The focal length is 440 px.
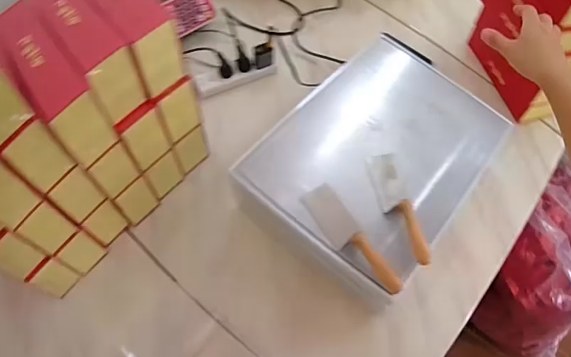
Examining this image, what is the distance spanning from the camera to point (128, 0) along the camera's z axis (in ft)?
1.683

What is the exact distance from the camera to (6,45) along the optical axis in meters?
0.495

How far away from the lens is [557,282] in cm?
89.5

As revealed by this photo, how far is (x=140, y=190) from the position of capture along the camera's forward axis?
697mm

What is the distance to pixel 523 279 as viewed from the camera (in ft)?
3.224

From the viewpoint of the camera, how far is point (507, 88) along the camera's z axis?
0.879 meters

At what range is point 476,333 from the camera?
130.3 centimetres

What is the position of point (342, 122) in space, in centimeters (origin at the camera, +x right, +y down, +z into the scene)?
(9.3, -9.3, 71.4)

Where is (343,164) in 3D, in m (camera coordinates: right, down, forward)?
(0.090, -0.022, 0.672)

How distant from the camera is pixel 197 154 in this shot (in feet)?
2.538

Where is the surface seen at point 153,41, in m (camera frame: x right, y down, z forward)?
(-0.167, -0.163, 0.502)

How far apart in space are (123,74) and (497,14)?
0.762m

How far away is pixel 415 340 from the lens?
673 millimetres
